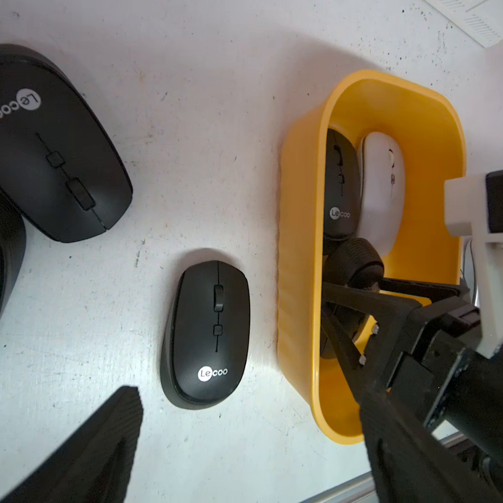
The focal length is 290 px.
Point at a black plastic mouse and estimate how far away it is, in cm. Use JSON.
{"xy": [343, 185], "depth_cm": 22.9}
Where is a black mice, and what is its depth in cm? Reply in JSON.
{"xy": [24, 123], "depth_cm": 13.6}
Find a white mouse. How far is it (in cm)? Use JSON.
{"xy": [381, 153], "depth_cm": 25.6}
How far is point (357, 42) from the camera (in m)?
0.267
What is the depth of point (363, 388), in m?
0.171
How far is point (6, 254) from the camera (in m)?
0.141
